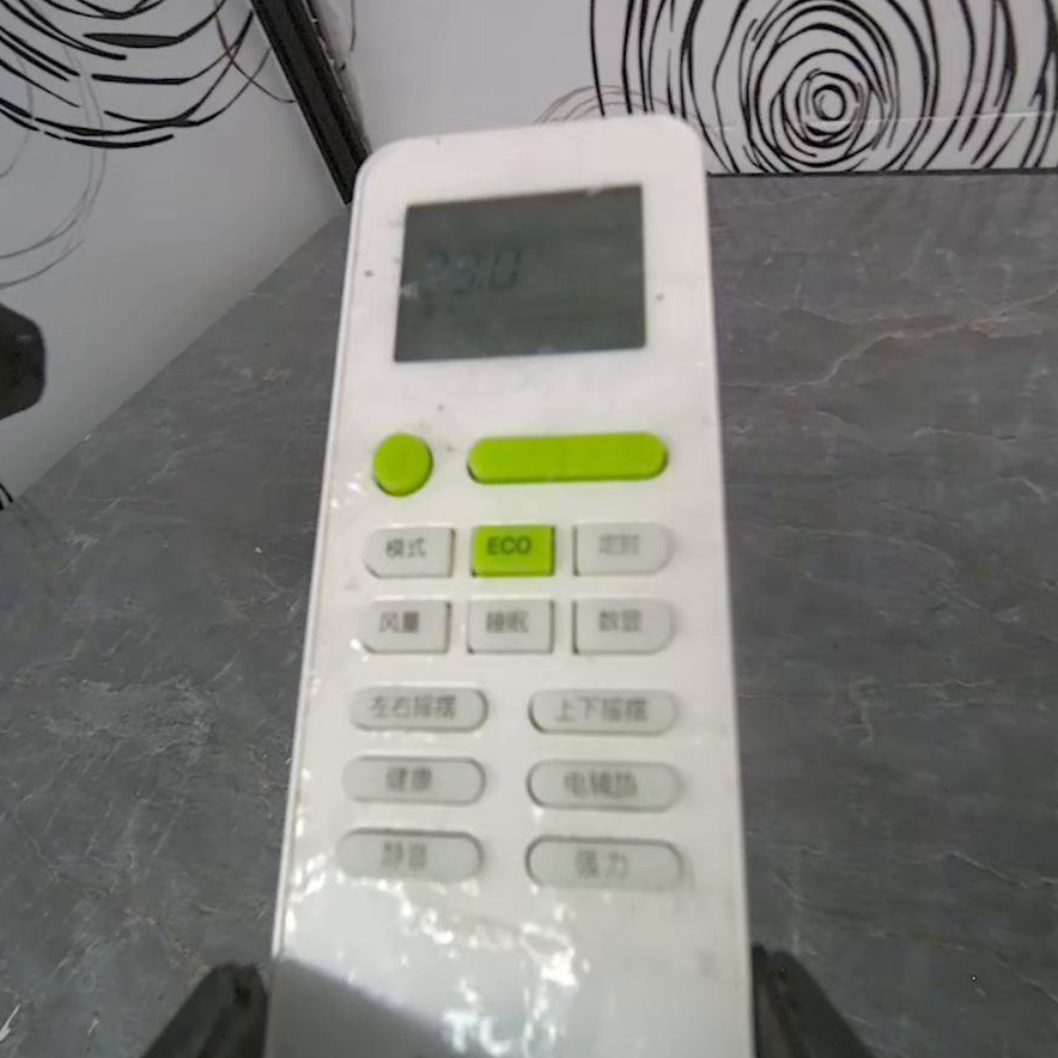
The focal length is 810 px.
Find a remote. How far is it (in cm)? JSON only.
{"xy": [510, 1002], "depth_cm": 8.6}
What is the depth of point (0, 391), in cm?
16.2
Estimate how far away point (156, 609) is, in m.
0.42
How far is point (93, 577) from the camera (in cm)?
45.5
